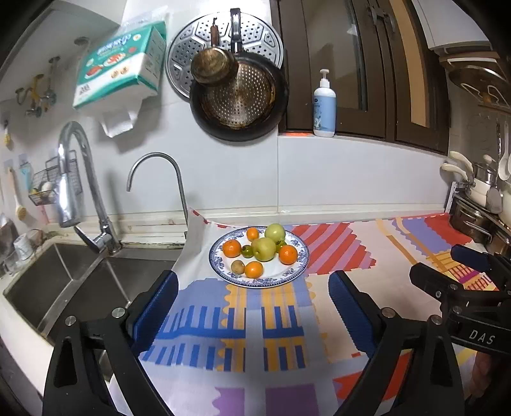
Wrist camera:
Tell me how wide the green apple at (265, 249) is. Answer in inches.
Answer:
1.9 in
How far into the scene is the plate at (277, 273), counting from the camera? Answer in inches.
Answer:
14.7 in
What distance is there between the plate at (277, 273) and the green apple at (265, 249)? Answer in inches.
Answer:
2.2 in
